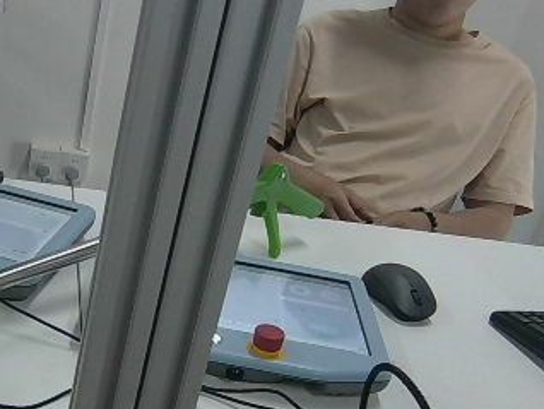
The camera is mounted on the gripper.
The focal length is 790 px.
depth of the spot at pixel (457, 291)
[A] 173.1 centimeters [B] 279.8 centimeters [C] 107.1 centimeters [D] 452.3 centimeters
C
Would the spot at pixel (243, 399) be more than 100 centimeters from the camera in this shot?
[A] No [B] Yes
A
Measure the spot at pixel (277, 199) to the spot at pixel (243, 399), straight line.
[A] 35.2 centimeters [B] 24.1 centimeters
A
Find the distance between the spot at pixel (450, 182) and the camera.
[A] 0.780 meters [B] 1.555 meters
B
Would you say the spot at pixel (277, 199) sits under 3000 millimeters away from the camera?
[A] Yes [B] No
A
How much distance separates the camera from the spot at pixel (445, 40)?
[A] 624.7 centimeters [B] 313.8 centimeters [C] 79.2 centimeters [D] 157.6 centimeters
D
